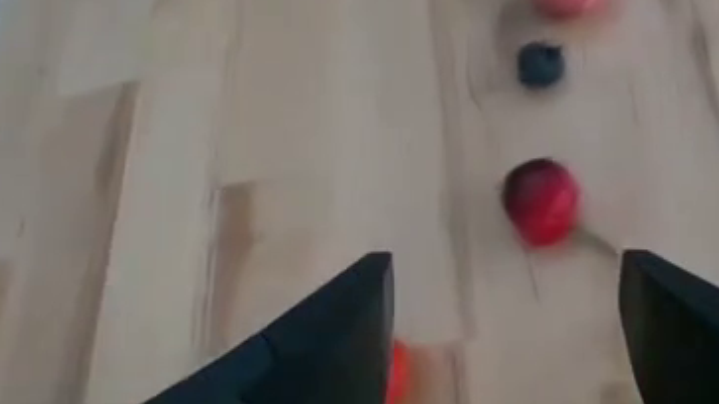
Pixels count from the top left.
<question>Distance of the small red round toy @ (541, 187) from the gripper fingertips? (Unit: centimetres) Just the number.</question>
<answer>6.8</answer>
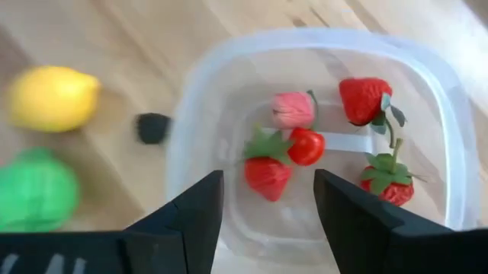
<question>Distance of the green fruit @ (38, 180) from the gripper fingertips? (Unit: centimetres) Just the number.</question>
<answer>13.9</answer>
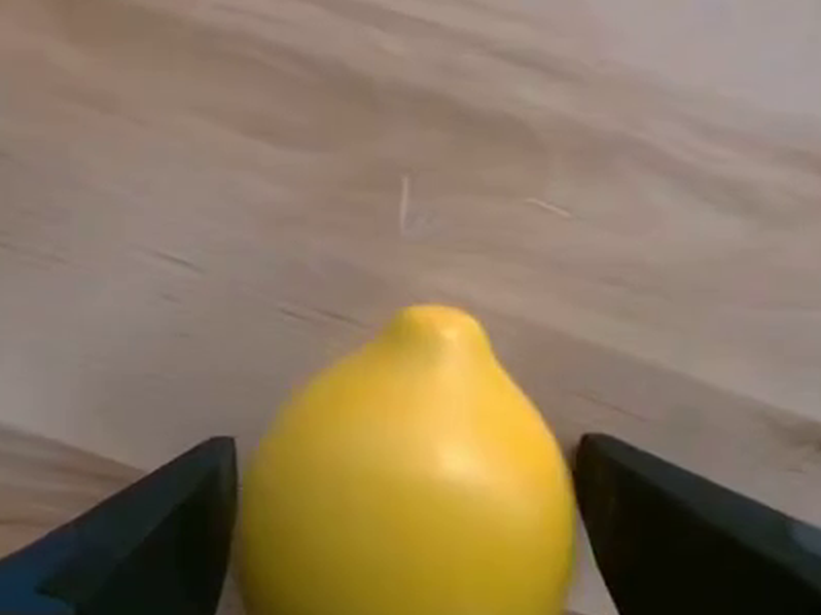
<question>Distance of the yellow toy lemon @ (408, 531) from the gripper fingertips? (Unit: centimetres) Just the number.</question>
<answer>2.1</answer>
